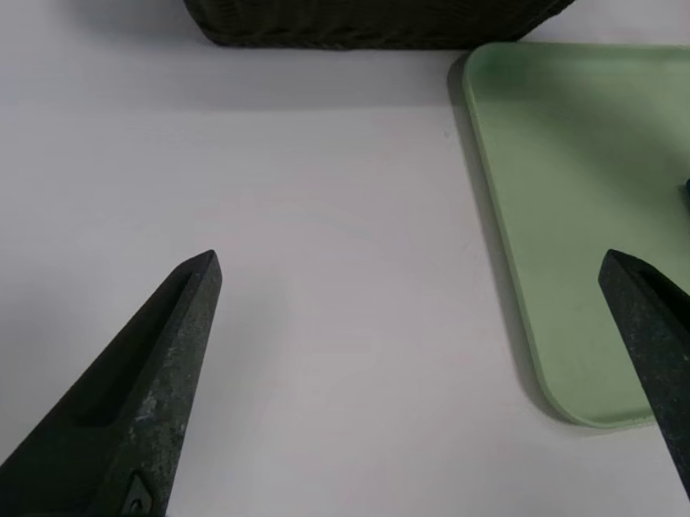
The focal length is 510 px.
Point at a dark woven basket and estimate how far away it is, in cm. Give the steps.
Pixel: (327, 24)
Opposite edges: (198, 24), (538, 24)
Size in pixels = 538 - 198 = 340 px
Physical size ≈ 22.4 cm
Depth = focal length * physical size / size in pixels = 510 * 22.4 / 340 = 33.6 cm
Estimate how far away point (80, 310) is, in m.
0.265
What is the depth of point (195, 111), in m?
0.318
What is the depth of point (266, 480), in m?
0.251
